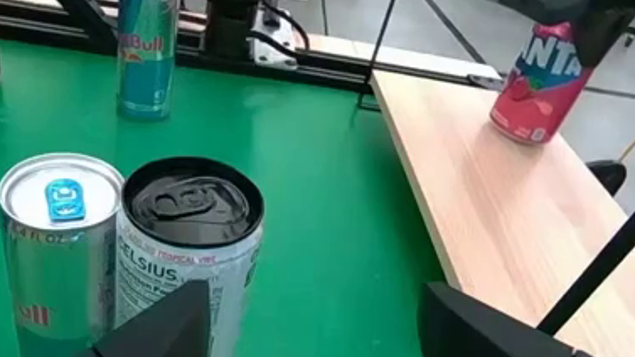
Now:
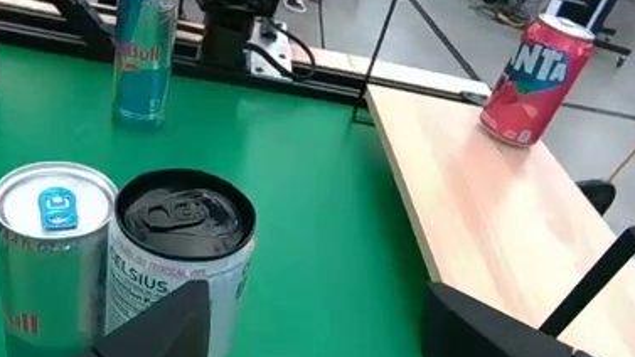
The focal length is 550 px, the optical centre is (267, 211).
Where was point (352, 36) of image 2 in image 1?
[356, 22]
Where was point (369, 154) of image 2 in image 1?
[376, 139]
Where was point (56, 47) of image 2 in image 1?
[58, 41]
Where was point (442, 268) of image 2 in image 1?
[451, 252]
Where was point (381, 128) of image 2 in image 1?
[387, 114]
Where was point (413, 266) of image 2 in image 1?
[420, 247]
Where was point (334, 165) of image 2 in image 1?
[340, 152]
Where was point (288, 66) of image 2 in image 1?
[292, 54]
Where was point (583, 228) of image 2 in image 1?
[594, 211]
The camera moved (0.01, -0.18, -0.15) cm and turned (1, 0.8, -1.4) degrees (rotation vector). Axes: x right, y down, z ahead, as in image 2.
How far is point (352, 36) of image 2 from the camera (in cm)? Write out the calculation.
Same point in image 1: (356, 22)
Lens distortion: small
Without the rotation = (356, 22) rotated by (-1, -0.8, 1.4) degrees = (352, 35)
Parallax in y = 35 − 36 = -1 px, too small to triangulate
Depth by eye ≈ 335.9 cm
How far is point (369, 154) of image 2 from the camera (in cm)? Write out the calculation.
Same point in image 1: (376, 139)
Lens distortion: small
Without the rotation = (376, 139) rotated by (-1, -0.8, 1.4) degrees = (369, 151)
Parallax in y = 151 − 154 = -3 px, too small to triangulate
Depth by eye ≈ 59.1 cm
